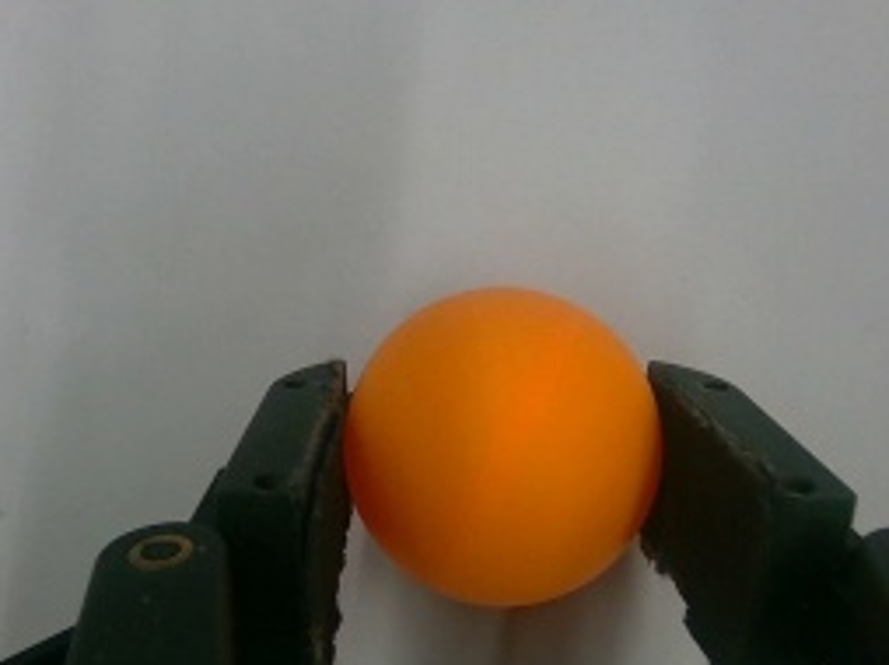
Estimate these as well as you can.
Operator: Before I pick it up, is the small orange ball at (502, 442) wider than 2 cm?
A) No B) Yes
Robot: B) Yes
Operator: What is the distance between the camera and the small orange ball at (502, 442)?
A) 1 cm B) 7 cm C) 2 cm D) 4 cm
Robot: B) 7 cm
